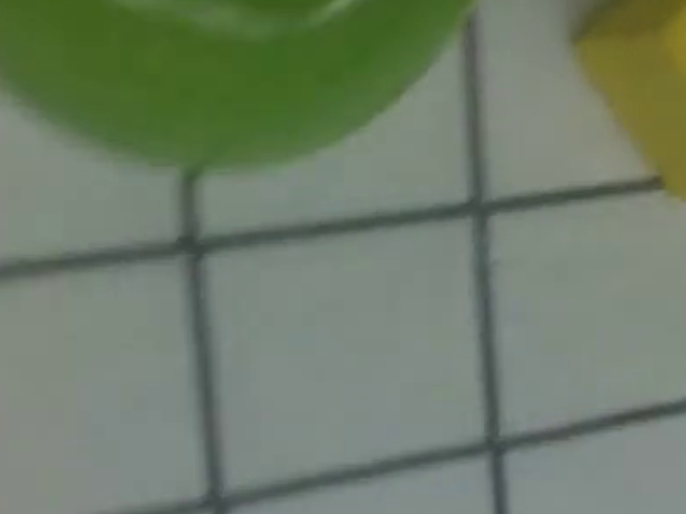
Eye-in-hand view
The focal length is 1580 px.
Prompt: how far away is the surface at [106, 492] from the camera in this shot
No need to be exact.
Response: About 25 centimetres from the camera.

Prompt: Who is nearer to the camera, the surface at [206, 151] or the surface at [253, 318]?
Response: The surface at [206, 151], I think.

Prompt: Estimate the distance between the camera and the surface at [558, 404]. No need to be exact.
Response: Maybe 27 centimetres.

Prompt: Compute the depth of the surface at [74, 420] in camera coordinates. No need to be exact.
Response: 25 centimetres from the camera.

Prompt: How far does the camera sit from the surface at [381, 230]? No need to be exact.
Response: Close to 26 centimetres.

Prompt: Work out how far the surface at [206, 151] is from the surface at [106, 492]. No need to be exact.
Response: It comes to 7 centimetres.

